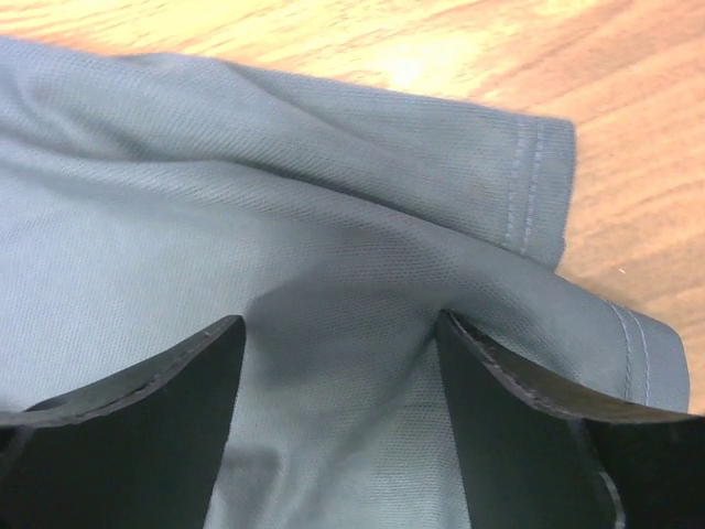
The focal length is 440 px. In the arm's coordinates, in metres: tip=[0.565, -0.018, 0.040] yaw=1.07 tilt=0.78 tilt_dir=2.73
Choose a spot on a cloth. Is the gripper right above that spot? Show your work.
Cloth: at (182, 192)
Spot straight below the gripper: (339, 323)
Offset right in the picture ≈ -0.048 m
Offset up in the picture ≈ 0.044 m
Picture right, in the arm's axes = (cos(yaw), sin(yaw)) = (cos(1.07), sin(1.07)) = (0.480, 0.877)
Picture up, in the arm's axes = (-sin(yaw), cos(yaw)) = (-0.877, 0.480)
Move = offset right * picture right + offset up * picture up = -0.048 * (0.480, 0.877) + 0.044 * (-0.877, 0.480) = (-0.062, -0.021) m
Goal = tip + move = (0.565, -0.018) + (-0.062, -0.021) = (0.503, -0.039) m
Length of the move = sqrt((-0.062)^2 + (-0.021)^2) = 0.065 m
Lined up (within 0.02 m)? 0.065 >= 0.02, so no
